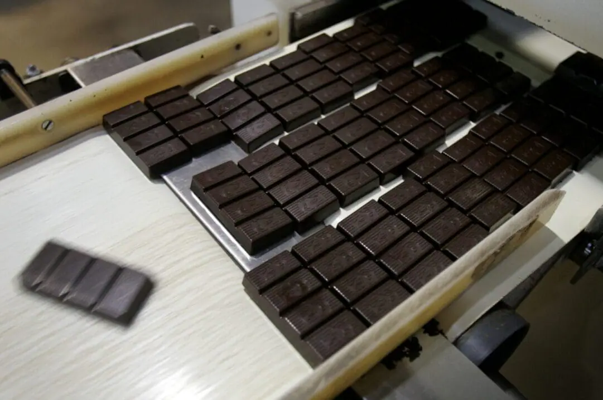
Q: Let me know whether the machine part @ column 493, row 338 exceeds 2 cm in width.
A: Yes.
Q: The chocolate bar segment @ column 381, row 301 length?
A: 3.3 cm.
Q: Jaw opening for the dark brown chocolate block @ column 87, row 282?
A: 3.4 cm.
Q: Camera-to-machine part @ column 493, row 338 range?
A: 53.7 cm.
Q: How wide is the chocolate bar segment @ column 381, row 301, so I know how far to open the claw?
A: 1.7 cm.
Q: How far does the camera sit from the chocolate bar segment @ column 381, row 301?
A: 53.7 cm.
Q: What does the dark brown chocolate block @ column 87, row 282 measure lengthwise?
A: 8.0 cm.
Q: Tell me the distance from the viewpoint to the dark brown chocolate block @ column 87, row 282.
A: 54.1 cm.
